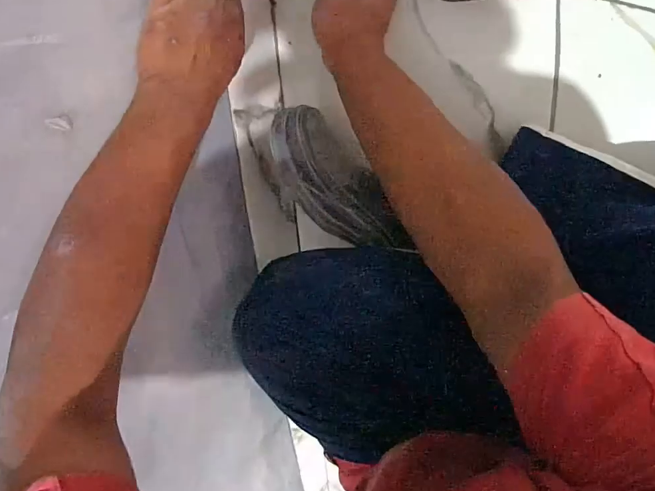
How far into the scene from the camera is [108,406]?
0.682 feet

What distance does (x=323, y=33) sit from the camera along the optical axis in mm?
322

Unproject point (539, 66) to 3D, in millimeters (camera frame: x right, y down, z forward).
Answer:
(205, -174, 330)

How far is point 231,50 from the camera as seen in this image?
0.304 meters

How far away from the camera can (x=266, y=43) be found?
427mm

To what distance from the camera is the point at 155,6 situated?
0.864 feet

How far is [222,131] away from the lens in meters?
0.399

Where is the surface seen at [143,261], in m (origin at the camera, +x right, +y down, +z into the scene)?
(-0.117, 0.010, 0.243)

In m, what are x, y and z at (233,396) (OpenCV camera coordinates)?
(-0.119, 0.192, 0.489)

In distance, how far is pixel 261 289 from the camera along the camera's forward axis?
1.215 feet

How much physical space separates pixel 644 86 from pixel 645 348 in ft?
0.881

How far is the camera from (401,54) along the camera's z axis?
1.280 ft

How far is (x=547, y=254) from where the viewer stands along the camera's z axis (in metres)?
0.266
